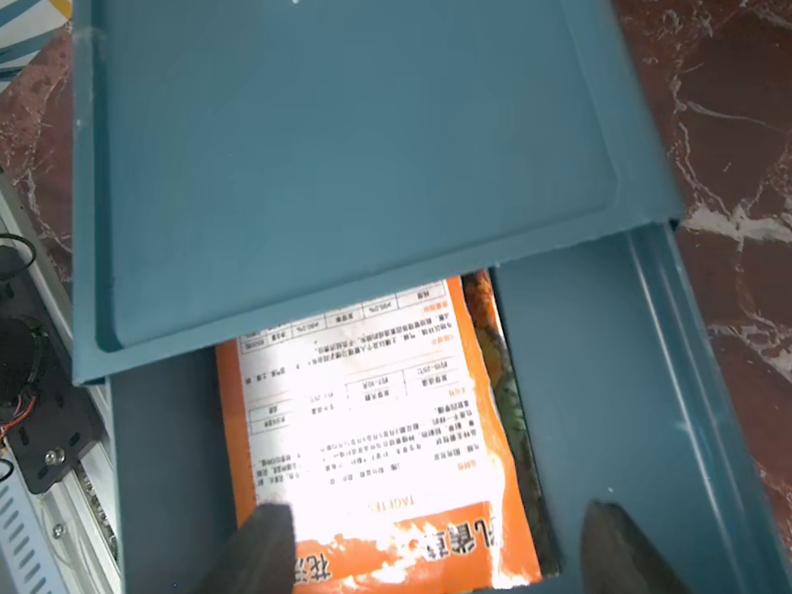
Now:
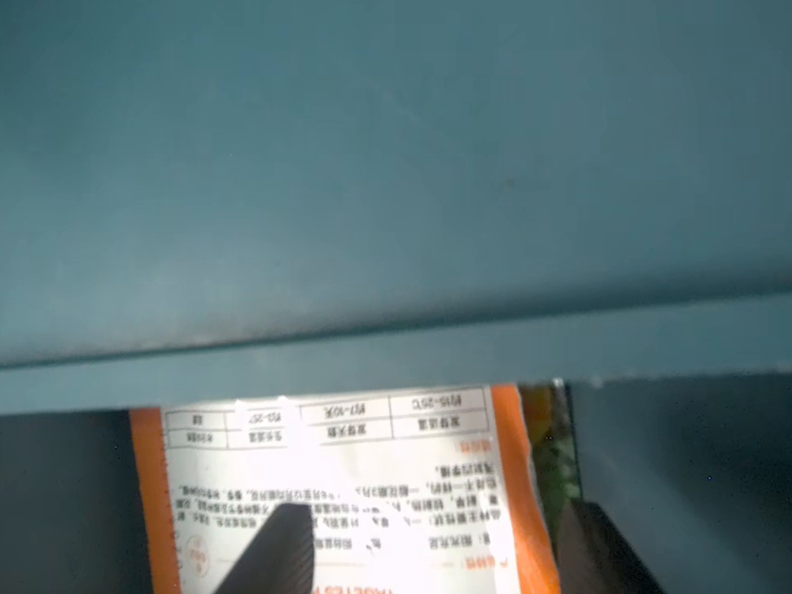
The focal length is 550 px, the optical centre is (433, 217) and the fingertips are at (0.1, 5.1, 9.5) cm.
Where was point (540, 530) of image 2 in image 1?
[500, 434]
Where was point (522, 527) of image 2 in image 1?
[488, 432]
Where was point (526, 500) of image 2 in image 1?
[489, 415]
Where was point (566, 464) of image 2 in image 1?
[513, 396]
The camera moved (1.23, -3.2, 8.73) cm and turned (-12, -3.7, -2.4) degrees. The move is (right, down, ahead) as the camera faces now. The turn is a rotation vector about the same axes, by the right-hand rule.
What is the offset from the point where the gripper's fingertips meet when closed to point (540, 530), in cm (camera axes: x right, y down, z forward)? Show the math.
In image 1: (500, 434)
Lens distortion: small
Without the rotation = (500, 434) rotated by (12, 3.7, 2.4) degrees = (525, 314)
Parallax in y = 314 − 530 = -216 px
Pixels from centre = 314 − 217 = 97 px
Depth = (focal length × move down − pixels from centre × move ahead) ÷ parallax = (550 × (-3.2) − 97 × 8.73) ÷ (-216) = (-1760 − 846.81) ÷ (-216) = -2606.81 ÷ (-216) = 12.1 cm
Right of the camera ≈ 2.4 cm
Down from the camera ≈ 6.4 cm
From the fingertips = (right, down, depth) − fingertips = (2.4, 6.4, 12.1) − (0.1, 5.1, 9.5) = (2.3, 1.3, 2.6) cm
Would closing now pinch that exact spot? no
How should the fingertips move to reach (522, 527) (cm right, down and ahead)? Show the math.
In image 1: (488, 432)
Lens distortion: small
Without the rotation = (488, 432) rotated by (12, 3.7, 2.4) degrees = (514, 311)
Parallax in y = 311 − 527 = -216 px
Pixels from centre = 311 − 217 = 94 px
Depth = (focal length × move down − pixels from centre × move ahead) ÷ parallax = (550 × (-3.2) − 94 × 8.73) ÷ (-216) = (-1760 − 820.62) ÷ (-216) = -2580.62 ÷ (-216) = 11.9 cm
Right of the camera ≈ 1.9 cm
Down from the camera ≈ 6.3 cm
From the fingertips = (right, down, depth) − fingertips = (1.9, 6.3, 11.9) − (0.1, 5.1, 9.5) = (1.8, 1.2, 2.4) cm
Would closing now pinch that exact spot? no
